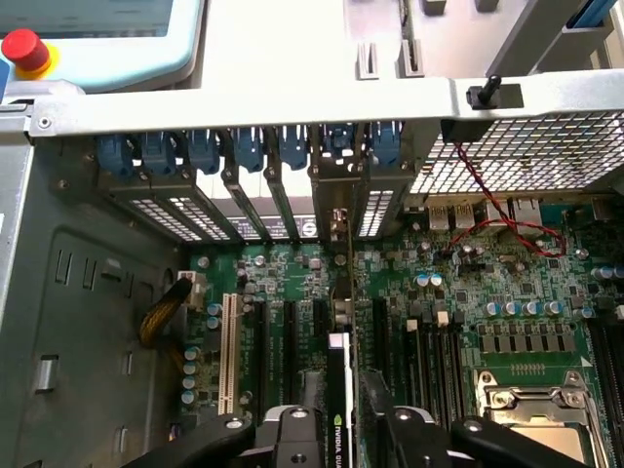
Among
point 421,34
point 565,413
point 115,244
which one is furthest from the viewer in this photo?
point 421,34

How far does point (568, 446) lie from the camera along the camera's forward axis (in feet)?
0.764

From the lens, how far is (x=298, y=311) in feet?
0.884

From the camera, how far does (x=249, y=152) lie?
0.552 ft

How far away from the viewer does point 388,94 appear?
0.139 meters

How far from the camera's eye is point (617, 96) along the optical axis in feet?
0.442

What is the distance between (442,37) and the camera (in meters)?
0.342

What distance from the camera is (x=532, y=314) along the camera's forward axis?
0.830ft

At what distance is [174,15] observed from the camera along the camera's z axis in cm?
32.1

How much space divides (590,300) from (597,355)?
3.6 cm

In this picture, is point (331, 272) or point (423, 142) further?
point (331, 272)

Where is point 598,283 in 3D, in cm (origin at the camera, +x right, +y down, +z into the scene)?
(20.0, 3.1, 26.4)

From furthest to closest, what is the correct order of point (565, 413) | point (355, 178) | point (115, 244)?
point (565, 413) → point (115, 244) → point (355, 178)

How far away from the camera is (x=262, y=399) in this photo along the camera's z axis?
25.2 cm

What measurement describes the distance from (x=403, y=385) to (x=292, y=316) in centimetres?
8.6

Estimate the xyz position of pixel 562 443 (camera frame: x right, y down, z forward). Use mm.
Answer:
(154, 126, 233)

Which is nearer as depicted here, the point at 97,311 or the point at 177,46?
the point at 97,311

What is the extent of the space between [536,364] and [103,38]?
0.413 meters

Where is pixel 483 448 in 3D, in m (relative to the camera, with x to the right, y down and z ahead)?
(0.038, 0.047, 0.084)

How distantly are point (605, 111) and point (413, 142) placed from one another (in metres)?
0.074

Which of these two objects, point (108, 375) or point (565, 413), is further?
point (565, 413)

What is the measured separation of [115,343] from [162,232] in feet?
0.249

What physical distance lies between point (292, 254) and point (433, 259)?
0.329 feet
